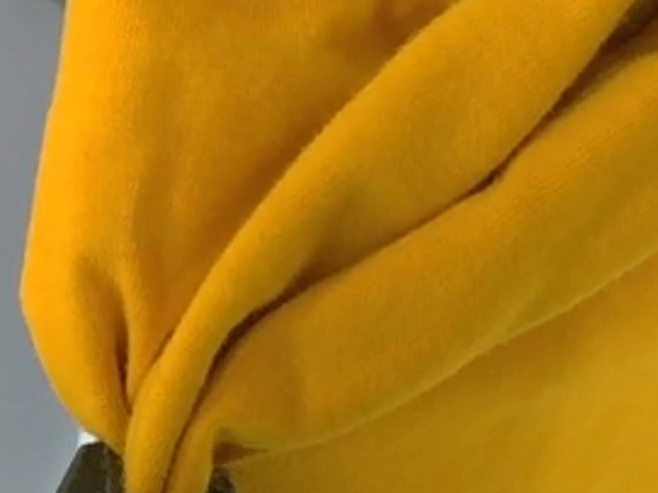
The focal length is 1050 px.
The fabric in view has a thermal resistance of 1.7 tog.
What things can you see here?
A yellow-orange piece of fabric, a plain grey surface behind it, and dark gripper tips at the bottom edge.
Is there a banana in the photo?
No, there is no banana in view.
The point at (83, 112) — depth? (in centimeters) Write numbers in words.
twelve centimetres
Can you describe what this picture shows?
A close-up of soft yellow-orange fabric bunched into folds where dark gripper tips meet it at the bottom left, with a grey background at the left edge.
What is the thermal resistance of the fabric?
The fabric's thermal resistance is 1.7 tog.
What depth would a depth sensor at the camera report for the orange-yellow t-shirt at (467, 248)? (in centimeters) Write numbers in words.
thirteen centimetres
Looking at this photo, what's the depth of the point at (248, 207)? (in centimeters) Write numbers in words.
twelve centimetres
